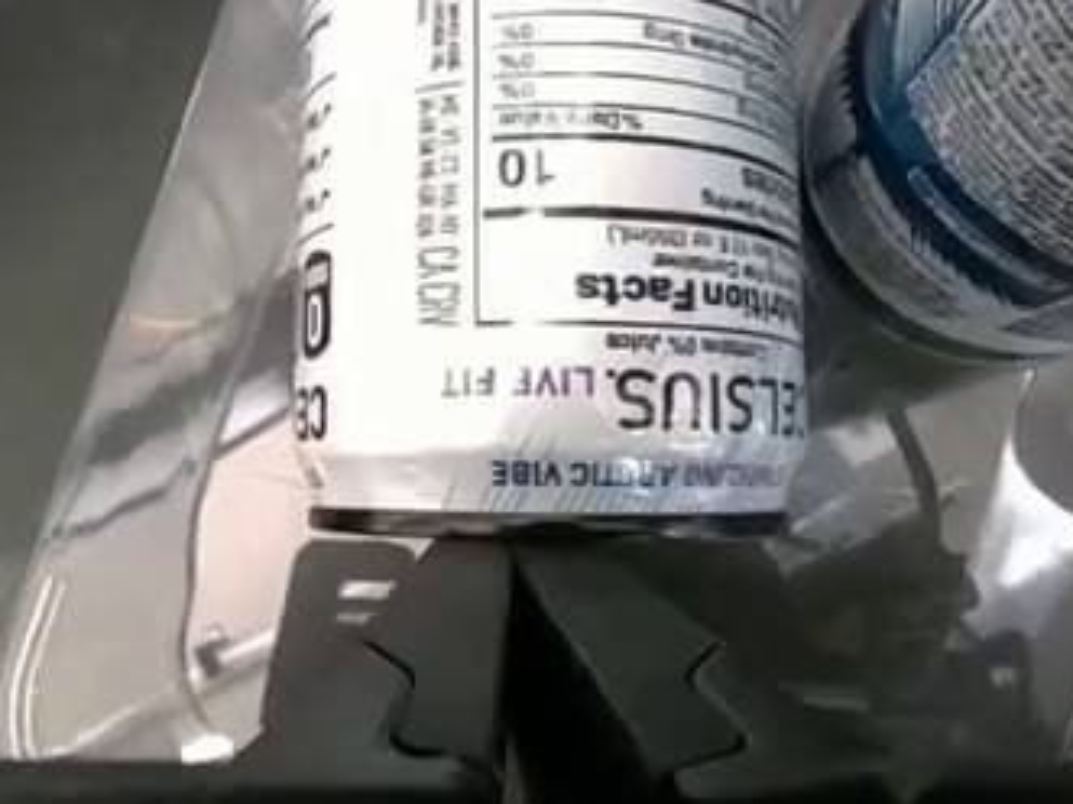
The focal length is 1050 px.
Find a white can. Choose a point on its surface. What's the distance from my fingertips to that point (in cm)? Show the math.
Where the fingertips would meet: at (496, 565), depth ≈ 11.0 cm
White can: at (552, 367), depth ≈ 9.3 cm
Forward = object depth - fingertip depth = 9.3 - 11.0 = -1.7 cm
Right of the fingertips ≈ 0.3 cm
Down from the fingertips ≈ -2.0 cm
Straight-line distance = √(forward² + right² + down²) = √((-1.7)² + 0.3² + (-2.0)²) = 2.6 cm
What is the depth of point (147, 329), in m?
0.17
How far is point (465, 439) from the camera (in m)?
0.09
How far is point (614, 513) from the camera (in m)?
0.09
